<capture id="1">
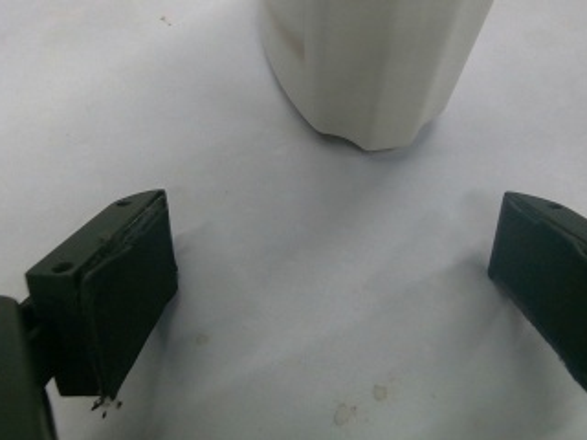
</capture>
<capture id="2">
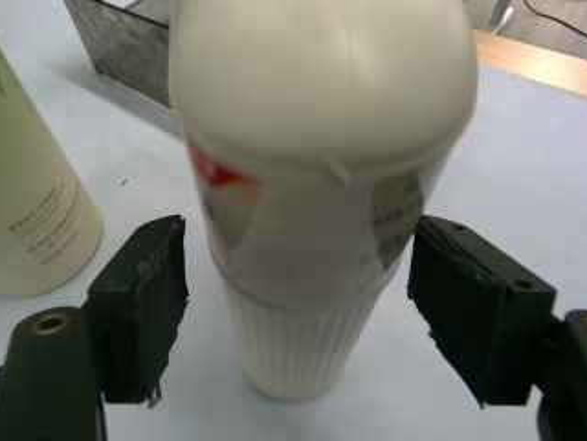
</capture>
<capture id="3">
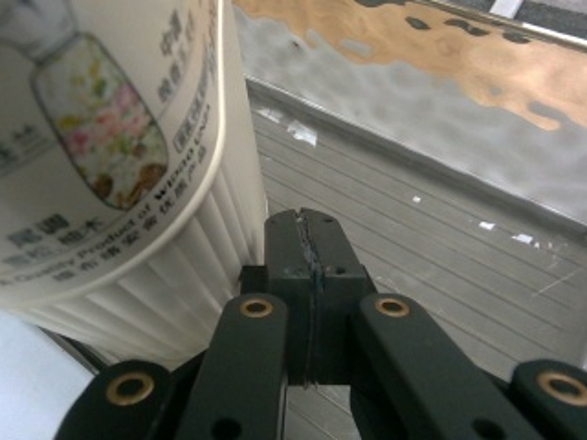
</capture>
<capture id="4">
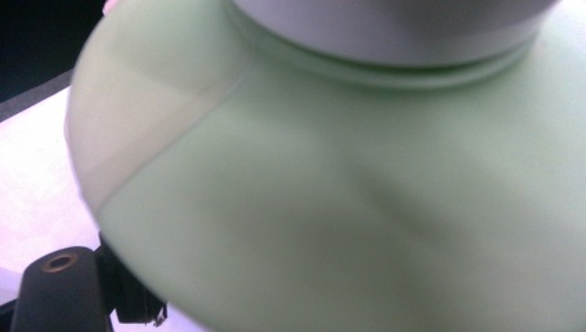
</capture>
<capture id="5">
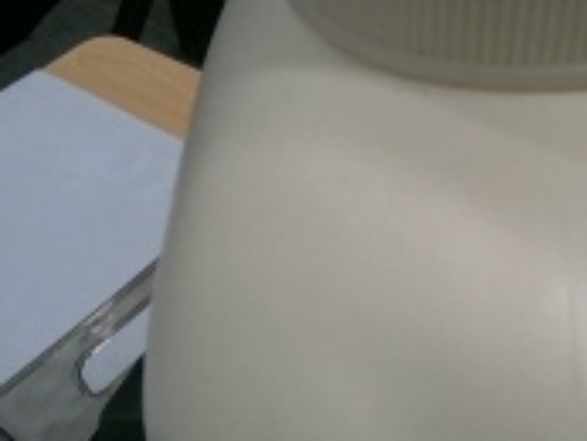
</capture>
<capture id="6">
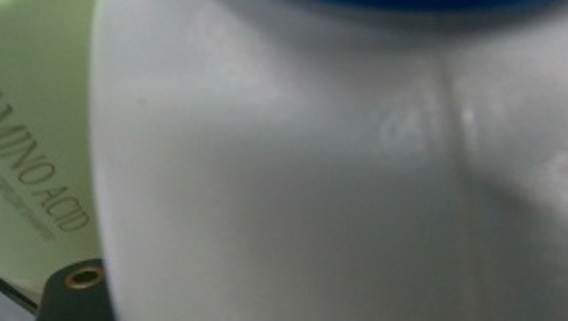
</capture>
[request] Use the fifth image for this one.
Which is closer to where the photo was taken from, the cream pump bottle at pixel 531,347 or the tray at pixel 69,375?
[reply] The cream pump bottle
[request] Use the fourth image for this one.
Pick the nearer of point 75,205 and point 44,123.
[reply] Point 75,205
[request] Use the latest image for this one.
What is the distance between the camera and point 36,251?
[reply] 12.8 cm
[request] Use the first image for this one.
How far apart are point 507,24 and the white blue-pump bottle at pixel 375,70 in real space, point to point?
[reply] 8.8 cm
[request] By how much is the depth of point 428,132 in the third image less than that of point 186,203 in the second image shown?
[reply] 7.3 cm
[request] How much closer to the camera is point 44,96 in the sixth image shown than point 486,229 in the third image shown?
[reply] 8.7 cm
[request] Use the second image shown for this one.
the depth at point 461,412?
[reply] 19.5 cm
